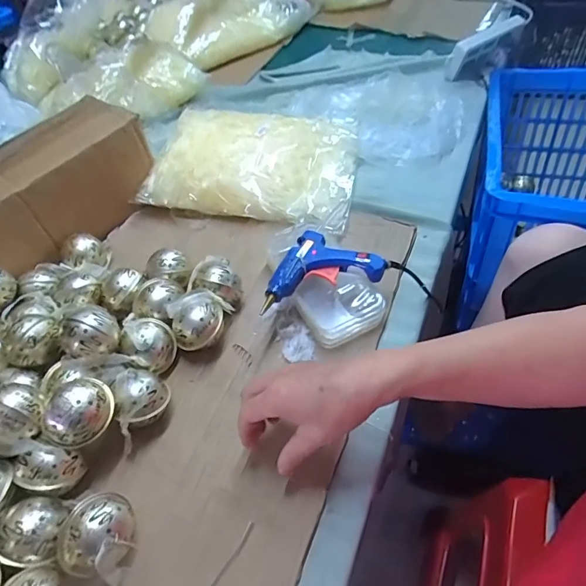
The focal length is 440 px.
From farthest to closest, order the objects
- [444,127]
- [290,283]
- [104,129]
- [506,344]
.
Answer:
[444,127], [104,129], [290,283], [506,344]

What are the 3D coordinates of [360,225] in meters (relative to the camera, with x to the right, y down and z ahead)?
(0.093, -0.093, 0.608)

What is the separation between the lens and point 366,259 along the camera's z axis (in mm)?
483

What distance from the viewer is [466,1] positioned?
3.787ft

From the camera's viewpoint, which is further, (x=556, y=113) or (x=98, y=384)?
(x=556, y=113)

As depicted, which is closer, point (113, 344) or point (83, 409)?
point (83, 409)

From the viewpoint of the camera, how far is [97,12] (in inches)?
39.39

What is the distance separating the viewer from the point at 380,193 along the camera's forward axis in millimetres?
652

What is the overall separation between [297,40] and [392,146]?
480 millimetres

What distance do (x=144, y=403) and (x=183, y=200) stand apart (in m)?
0.316

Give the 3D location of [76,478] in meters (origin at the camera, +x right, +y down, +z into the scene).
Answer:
(-0.194, 0.166, 0.392)

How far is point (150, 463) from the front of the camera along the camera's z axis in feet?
1.354

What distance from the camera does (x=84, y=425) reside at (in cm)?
38.0

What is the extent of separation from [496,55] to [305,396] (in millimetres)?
860

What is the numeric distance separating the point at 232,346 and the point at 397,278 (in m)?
0.216

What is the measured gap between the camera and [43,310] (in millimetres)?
502

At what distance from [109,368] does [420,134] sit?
604 millimetres

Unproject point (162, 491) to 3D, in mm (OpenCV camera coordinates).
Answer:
(-118, 179, 395)

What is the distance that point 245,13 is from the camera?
94.3 centimetres

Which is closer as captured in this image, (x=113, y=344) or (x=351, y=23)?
(x=113, y=344)

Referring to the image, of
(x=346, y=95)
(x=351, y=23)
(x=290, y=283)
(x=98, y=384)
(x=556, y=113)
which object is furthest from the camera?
(x=351, y=23)

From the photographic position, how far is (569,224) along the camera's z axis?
1.781ft

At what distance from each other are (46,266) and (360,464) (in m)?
0.441
